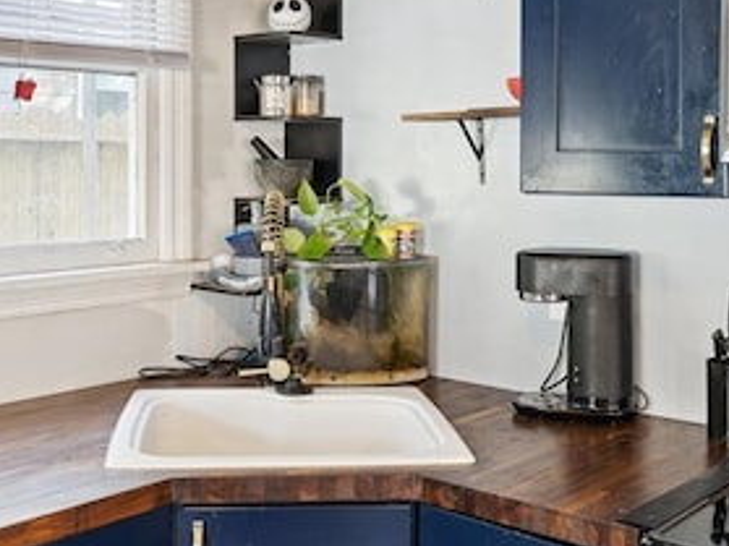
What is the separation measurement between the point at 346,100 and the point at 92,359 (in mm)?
860

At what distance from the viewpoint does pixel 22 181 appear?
2.16 meters

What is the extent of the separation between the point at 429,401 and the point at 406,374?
16 cm

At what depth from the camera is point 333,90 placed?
2.55m

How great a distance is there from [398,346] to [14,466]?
91cm

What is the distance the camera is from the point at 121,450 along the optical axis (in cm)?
175

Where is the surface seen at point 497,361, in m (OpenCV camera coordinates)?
(0.29, 0.19, 2.34)

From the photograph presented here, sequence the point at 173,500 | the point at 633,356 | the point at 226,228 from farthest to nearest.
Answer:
the point at 226,228
the point at 633,356
the point at 173,500

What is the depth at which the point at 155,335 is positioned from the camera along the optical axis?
239 cm

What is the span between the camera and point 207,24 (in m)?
2.46

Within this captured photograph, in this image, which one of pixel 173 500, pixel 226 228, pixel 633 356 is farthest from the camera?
pixel 226 228

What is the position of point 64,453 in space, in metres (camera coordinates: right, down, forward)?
(-0.51, 0.30, 1.77)

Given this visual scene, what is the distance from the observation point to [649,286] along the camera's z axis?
6.97 feet

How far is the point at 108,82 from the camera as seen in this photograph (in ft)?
7.57

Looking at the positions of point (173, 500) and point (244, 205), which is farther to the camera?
point (244, 205)

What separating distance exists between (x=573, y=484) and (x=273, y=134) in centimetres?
128

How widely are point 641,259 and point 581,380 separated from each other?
266mm

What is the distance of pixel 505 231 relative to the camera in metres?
2.30

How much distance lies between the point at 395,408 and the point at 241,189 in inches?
28.9

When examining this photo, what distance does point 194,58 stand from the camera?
7.98ft

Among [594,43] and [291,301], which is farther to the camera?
[291,301]

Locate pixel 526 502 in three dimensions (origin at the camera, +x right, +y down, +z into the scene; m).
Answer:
(0.23, 0.33, 1.59)
